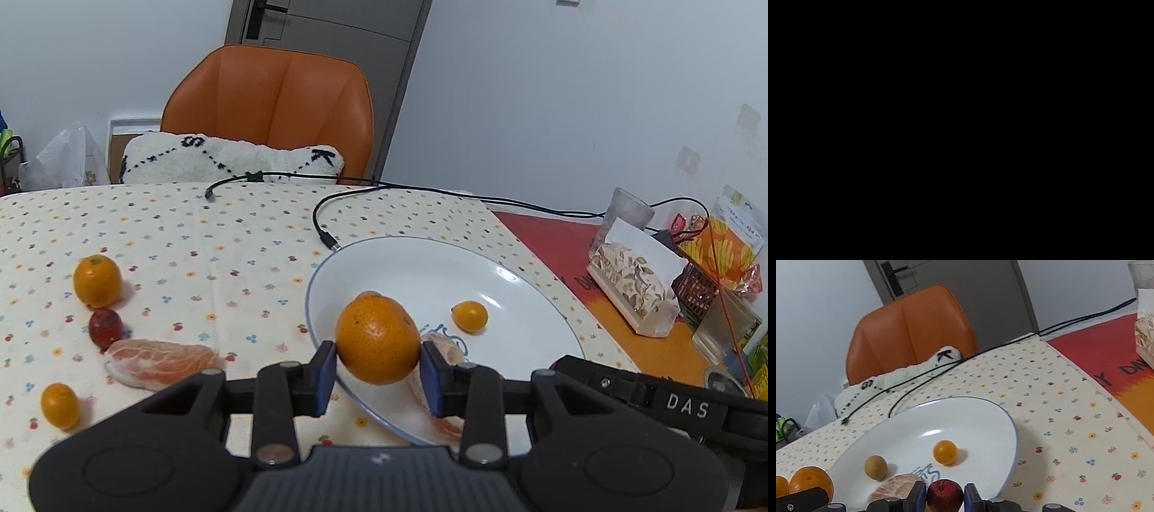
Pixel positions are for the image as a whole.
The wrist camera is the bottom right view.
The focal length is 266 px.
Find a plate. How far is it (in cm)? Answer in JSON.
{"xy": [973, 420], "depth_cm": 26.8}
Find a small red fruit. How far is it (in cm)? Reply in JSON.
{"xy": [944, 497], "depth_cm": 12.4}
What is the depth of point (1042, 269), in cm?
114.6
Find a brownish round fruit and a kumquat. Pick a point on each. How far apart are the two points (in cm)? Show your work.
Brownish round fruit: at (876, 467), depth: about 26.9 cm
Kumquat: at (944, 452), depth: about 24.9 cm
Gap across the image: about 7.5 cm
Depth gap = 26.9 - 24.9 = 2.0 cm
Total distance = sqrt(gap across the image^2 + depth gap^2) = sqrt(7.5^2 + 2.0^2) = 7.8 cm
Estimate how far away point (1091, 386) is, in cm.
27.0
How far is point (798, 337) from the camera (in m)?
1.502
